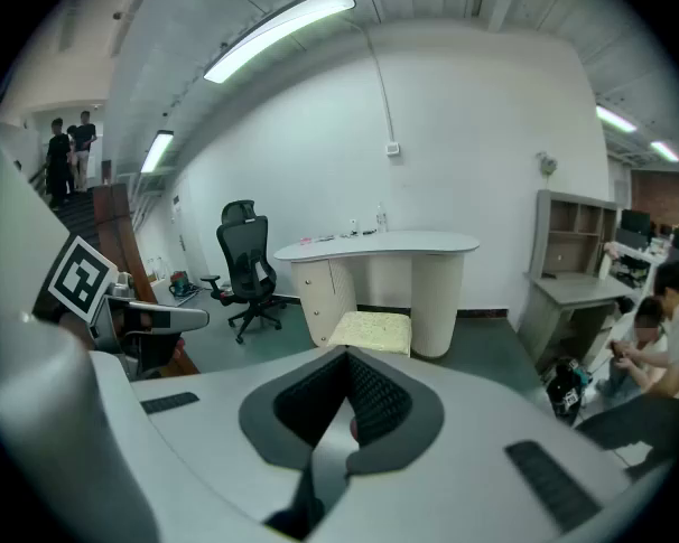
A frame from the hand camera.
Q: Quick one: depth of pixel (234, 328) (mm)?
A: 1549 millimetres.
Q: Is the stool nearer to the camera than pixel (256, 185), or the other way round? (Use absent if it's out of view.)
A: The stool.
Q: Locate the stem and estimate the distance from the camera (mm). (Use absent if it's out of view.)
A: absent
